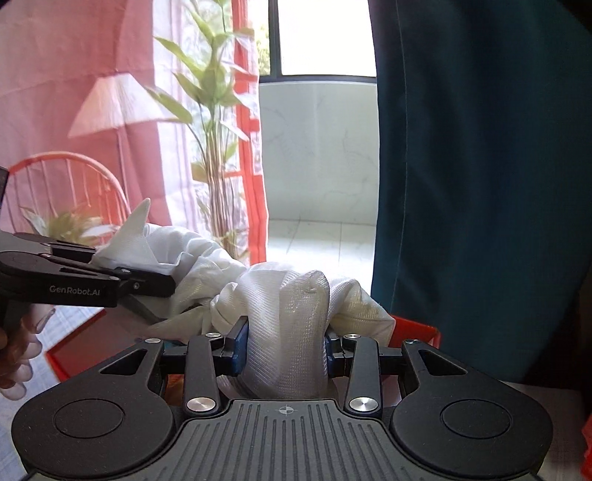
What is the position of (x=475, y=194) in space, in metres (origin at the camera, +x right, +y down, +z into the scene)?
(0.197, -0.067, 0.228)

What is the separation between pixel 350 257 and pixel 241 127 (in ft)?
3.273

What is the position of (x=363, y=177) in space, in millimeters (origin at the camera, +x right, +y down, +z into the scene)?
(545, -551, 1761)

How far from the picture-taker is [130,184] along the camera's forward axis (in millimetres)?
551

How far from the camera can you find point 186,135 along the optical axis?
639 millimetres

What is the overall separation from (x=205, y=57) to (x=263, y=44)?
1323 millimetres

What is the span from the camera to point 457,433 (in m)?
0.042

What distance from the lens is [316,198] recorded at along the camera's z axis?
191.8cm

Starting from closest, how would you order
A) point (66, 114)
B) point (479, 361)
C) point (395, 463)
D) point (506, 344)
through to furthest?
point (395, 463) < point (506, 344) < point (479, 361) < point (66, 114)

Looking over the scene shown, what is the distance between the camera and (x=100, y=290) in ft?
0.462

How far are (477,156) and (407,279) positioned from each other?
173 mm

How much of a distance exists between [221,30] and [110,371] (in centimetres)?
87.1

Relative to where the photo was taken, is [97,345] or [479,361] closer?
[97,345]

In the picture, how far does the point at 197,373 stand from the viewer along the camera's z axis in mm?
69

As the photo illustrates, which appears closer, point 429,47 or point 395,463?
point 395,463

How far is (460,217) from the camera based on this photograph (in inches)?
9.86

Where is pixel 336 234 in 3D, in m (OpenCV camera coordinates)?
(0.354, -0.163, 1.802)

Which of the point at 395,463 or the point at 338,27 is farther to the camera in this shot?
the point at 338,27

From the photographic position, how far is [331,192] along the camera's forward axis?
1869 millimetres

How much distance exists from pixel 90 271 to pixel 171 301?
2.37 inches

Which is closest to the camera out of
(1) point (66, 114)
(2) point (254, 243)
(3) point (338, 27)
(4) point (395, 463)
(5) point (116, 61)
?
(4) point (395, 463)

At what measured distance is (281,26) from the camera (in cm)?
143.3

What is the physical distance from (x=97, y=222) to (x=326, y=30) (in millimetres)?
1860
